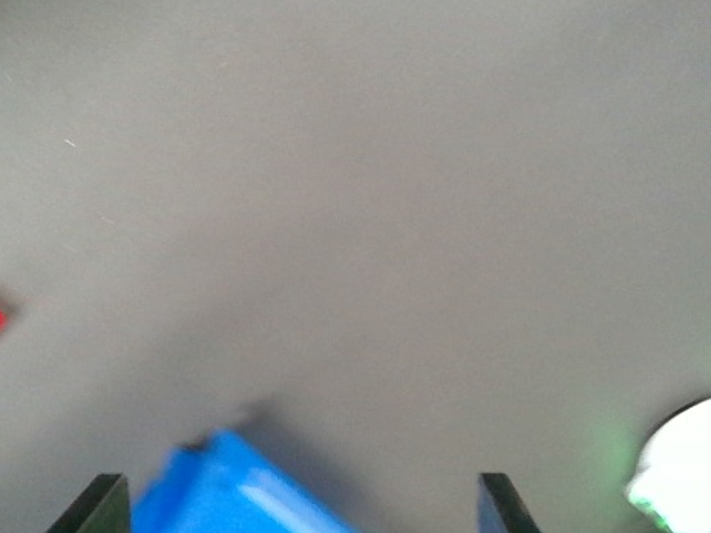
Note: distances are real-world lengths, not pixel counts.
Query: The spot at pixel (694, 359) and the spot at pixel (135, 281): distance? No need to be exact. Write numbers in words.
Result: twenty-four inches
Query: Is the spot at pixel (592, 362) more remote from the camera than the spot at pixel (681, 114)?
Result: yes
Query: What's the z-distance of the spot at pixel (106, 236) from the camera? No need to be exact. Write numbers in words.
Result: twenty inches
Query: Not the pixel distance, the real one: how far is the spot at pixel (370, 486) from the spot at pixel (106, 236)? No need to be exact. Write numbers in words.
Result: fifteen inches
